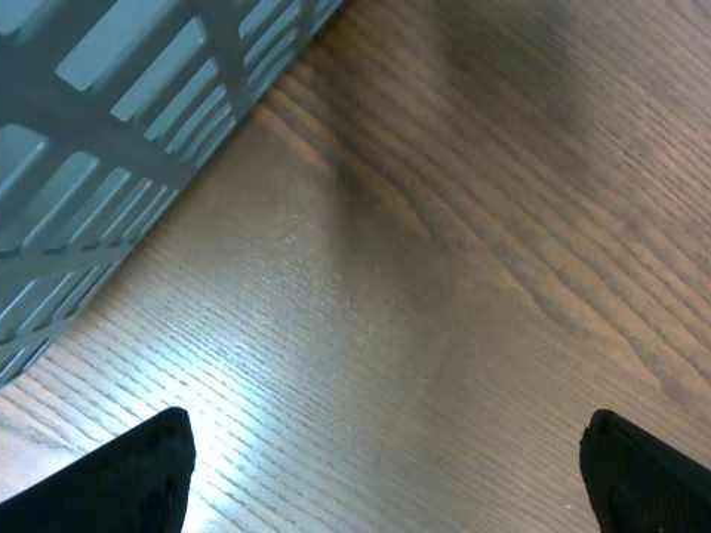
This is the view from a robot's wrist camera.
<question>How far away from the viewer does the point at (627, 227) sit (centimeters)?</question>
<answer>26.2 centimeters</answer>
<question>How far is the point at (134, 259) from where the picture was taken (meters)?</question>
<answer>0.242 meters</answer>
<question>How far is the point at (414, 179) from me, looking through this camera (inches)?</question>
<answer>10.0 inches</answer>
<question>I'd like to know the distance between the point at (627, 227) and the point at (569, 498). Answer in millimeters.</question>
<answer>156 millimeters</answer>
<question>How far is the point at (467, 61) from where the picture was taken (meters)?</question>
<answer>0.255 meters</answer>
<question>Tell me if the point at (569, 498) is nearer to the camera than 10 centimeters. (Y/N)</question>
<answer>N</answer>
